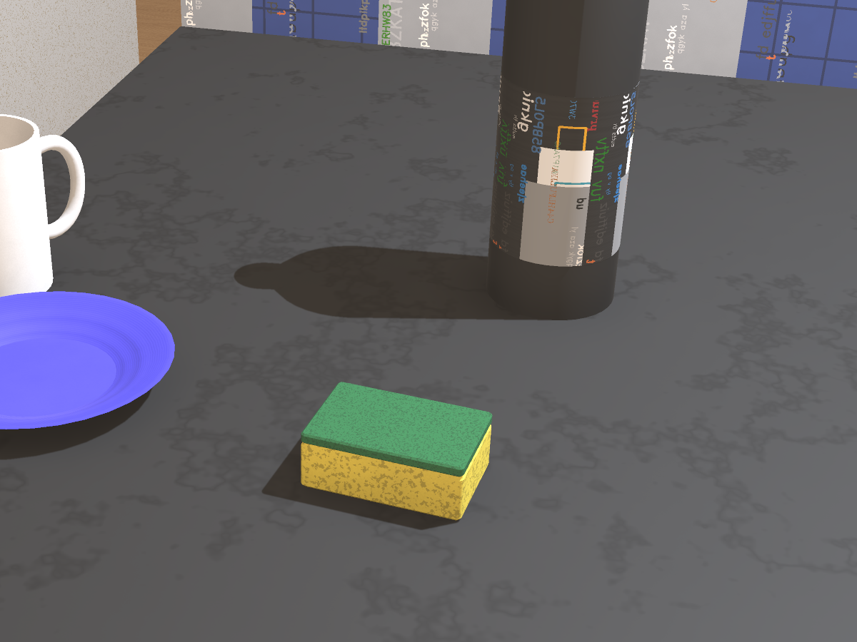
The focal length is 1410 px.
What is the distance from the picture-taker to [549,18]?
2.763 ft

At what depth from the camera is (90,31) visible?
53.42 inches

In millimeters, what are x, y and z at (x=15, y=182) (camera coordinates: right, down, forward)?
(-259, -87, 886)

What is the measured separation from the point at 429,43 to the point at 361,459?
0.816 m

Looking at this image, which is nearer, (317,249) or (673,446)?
(673,446)

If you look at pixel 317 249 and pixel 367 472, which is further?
pixel 317 249

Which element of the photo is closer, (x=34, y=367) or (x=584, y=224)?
(x=34, y=367)

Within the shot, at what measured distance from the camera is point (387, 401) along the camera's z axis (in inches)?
30.41

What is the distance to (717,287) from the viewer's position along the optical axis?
3.243 ft

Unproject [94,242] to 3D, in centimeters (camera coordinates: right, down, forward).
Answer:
(-23.8, -5.6, 100.7)

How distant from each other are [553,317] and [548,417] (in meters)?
0.121

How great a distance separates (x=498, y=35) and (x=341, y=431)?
798 millimetres

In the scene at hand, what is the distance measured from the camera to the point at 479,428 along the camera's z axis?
753 millimetres

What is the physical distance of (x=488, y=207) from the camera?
109.2 centimetres

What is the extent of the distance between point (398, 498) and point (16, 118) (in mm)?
385

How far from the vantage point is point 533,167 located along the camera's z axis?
0.889 metres

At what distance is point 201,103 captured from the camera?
4.152 ft

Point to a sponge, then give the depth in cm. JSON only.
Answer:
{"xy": [396, 450], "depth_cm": 73.1}
